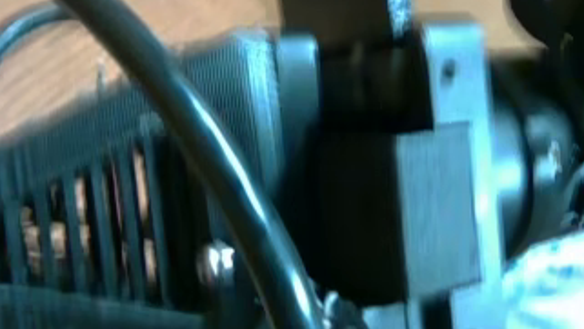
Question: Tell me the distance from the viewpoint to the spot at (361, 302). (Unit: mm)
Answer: 103 mm.

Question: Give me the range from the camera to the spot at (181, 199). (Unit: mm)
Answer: 107 mm.

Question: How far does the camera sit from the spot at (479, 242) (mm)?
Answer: 97 mm.

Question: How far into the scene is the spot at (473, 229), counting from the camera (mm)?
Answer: 97 mm.

